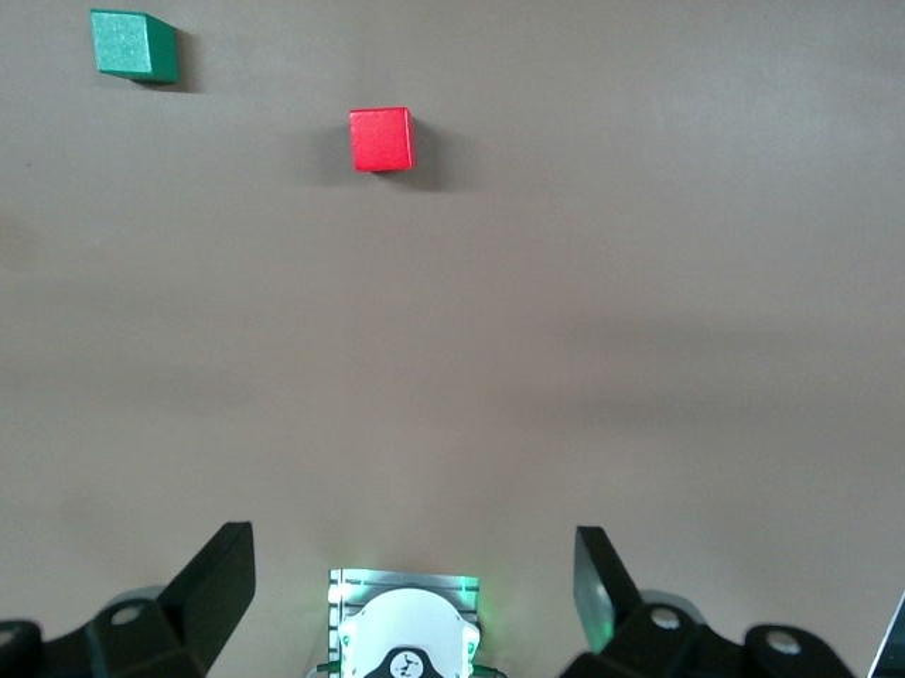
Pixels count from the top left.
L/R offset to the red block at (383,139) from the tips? I'd say 50 millimeters left.
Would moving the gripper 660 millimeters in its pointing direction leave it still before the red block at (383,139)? No
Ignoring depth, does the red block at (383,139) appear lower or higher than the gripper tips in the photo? In the photo, the red block at (383,139) appears higher than the gripper tips.
